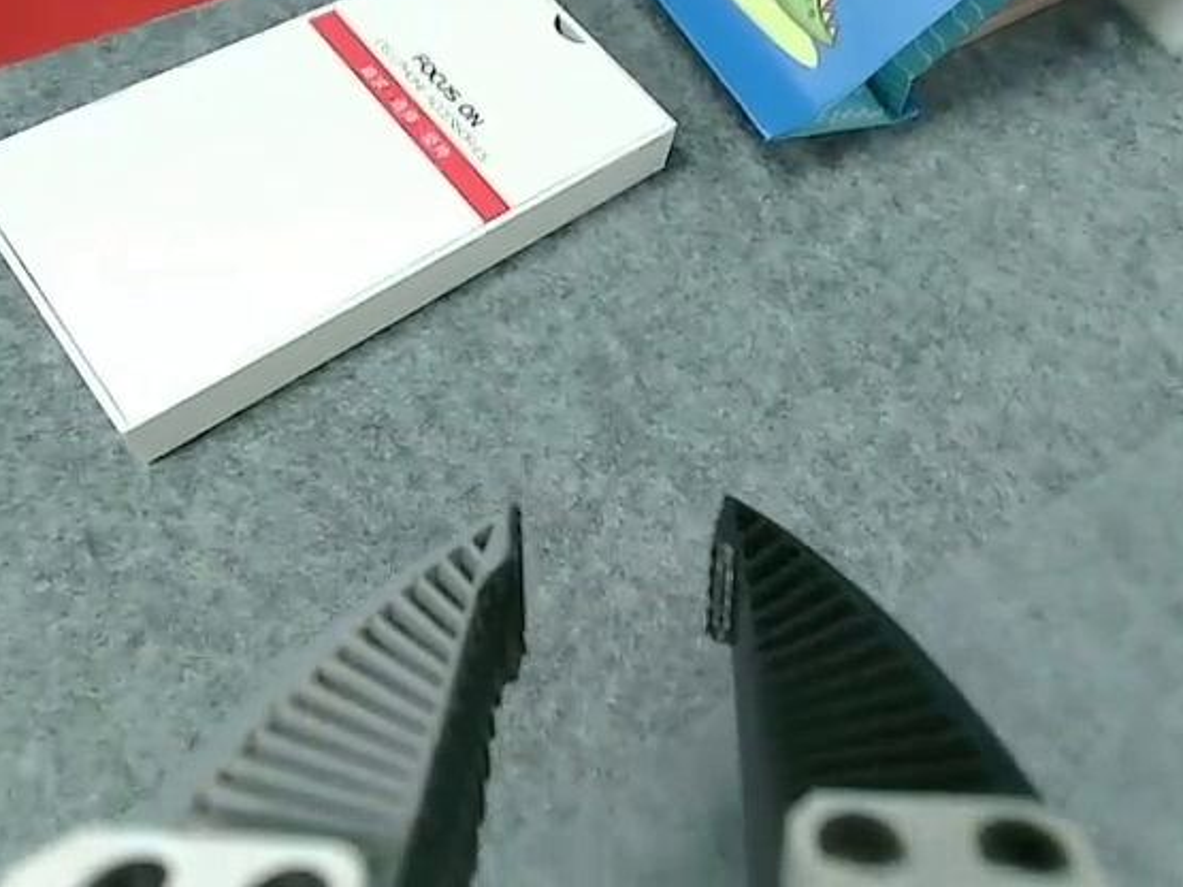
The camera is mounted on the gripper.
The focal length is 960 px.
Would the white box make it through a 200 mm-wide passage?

yep

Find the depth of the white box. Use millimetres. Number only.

267

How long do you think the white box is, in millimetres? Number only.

179

